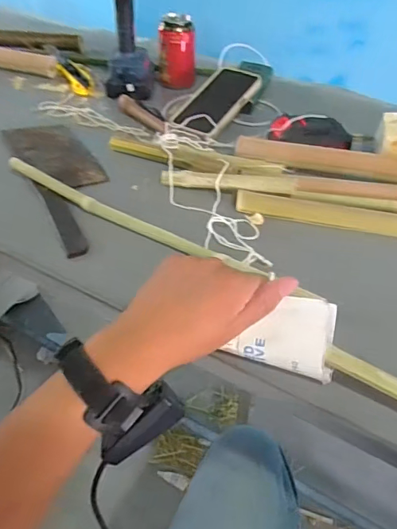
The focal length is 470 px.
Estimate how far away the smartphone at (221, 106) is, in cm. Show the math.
Edges: (169, 121), (260, 77)
Real size across the view ≈ 16.3 cm
Size in pixels = √((260 − 169)² + (121 − 77)²) = 101 px
Depth = focal length × real size ÷ size in pixels = 470 × 16.3 ÷ 101 = 75.9 cm
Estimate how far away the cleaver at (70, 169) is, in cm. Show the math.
Edges: (14, 128), (83, 255)
Real size across the view ≈ 18.6 cm
Size in pixels = √((83 − 14)² + (255 − 128)²) = 145 px
Depth = focal length × real size ÷ size in pixels = 470 × 18.6 ÷ 145 = 60.3 cm
